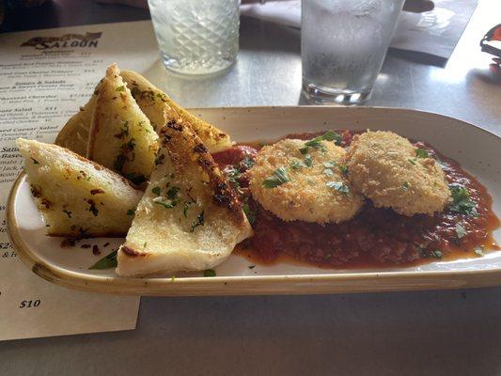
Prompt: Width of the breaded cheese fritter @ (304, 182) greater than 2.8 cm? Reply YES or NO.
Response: YES

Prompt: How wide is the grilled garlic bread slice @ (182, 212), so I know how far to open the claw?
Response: 7 cm

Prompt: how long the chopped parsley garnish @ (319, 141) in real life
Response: 3 cm

